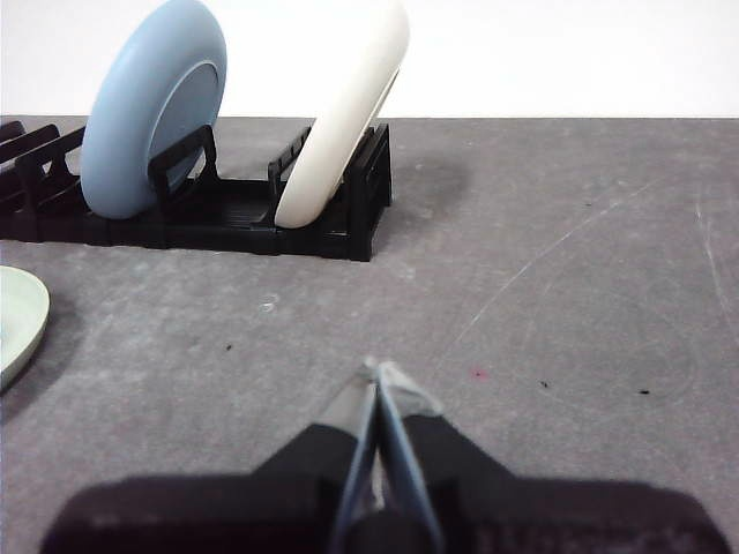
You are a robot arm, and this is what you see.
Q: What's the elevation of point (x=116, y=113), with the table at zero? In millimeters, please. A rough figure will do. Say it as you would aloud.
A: One hundred twenty-five millimetres.
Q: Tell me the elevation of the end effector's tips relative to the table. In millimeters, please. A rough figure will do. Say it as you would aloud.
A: One hundred twenty-three millimetres.
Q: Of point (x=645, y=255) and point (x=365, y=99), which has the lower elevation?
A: Point (x=645, y=255).
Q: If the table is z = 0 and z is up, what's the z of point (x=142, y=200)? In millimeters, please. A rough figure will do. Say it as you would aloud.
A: Forty-three millimetres.
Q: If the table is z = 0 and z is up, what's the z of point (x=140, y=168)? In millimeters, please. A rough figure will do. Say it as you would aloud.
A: Seventy-six millimetres.
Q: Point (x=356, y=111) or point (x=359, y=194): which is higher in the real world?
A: Point (x=356, y=111).
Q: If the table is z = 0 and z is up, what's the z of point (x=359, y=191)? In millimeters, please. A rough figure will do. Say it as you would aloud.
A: Fifty-nine millimetres.
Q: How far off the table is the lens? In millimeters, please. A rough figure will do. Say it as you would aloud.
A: Two hundred seventeen millimetres.
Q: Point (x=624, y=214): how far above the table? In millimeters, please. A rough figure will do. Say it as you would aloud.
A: Zero millimetres.
